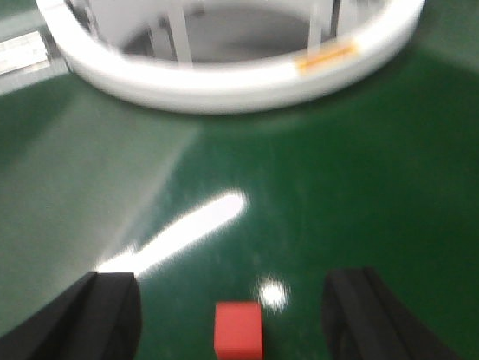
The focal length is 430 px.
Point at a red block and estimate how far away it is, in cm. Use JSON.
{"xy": [238, 324], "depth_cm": 32.8}
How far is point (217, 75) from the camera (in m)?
0.503
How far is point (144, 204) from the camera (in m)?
0.447
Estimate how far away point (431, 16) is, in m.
0.602
